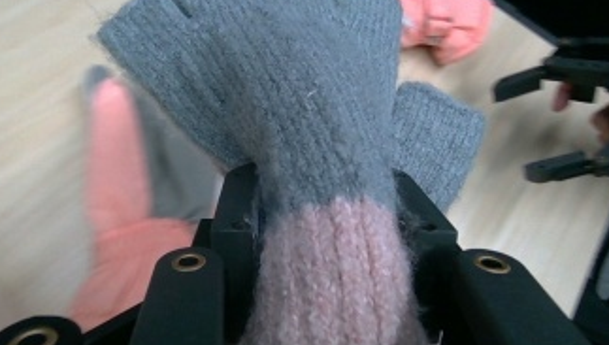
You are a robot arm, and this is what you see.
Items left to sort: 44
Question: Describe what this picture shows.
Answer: A black gripper holds a grey and pink knitted item above a pale wood-look surface, with more pink and grey fabric items lying around and part of another black device on the right.

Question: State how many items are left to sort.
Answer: 44 items

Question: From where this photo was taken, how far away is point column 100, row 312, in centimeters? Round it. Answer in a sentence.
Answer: It's 25 centimetres away.

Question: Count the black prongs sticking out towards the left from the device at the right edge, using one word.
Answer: Two

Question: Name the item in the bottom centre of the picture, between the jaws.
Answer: It is a piece of knitted fabric, grey at the top and pink below.

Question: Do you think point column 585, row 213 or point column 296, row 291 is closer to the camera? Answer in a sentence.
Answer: It's point column 296, row 291.

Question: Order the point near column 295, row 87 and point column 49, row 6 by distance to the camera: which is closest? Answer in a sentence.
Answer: The point near column 295, row 87 is closer to the camera.

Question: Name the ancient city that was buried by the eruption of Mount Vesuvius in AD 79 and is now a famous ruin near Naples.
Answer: The city was Pompeii.

